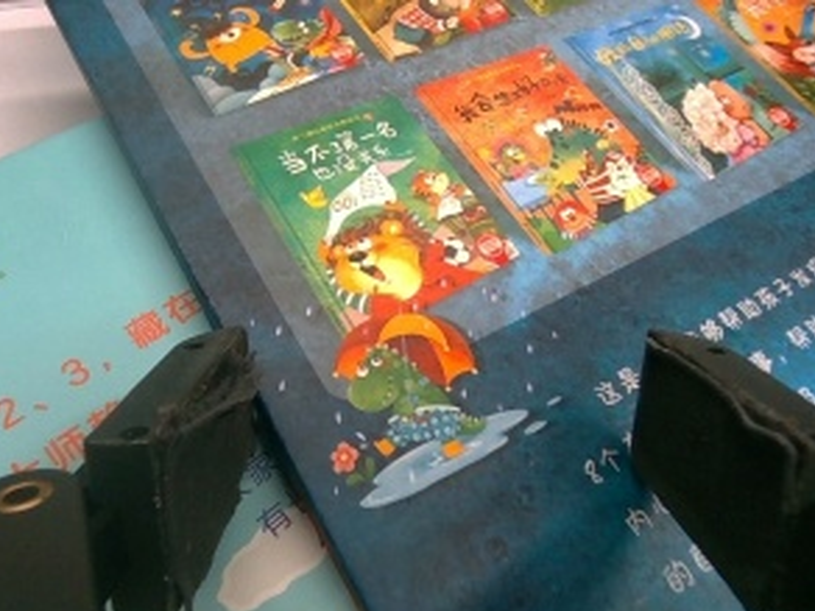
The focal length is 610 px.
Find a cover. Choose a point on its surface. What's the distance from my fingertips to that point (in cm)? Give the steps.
Where the fingertips would meet: pixel (436, 375), depth ~ 11.4 cm
Cover: pixel (255, 48), depth ~ 17.8 cm
Ahead = object depth - fingertip depth = 17.8 - 11.4 = 6.4 cm
Right of the fingertips ~ -4.8 cm
Down from the fingertips ~ -9.2 cm
Distance = sqrt(ahead**2 + right**2 + down**2) = sqrt(6.4**2 + (-4.8)**2 + (-9.2)**2) = 12.2 cm
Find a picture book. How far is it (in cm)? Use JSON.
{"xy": [567, 168], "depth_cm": 16.8}
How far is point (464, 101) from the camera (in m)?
0.176
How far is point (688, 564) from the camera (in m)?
0.104
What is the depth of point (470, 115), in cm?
17.4
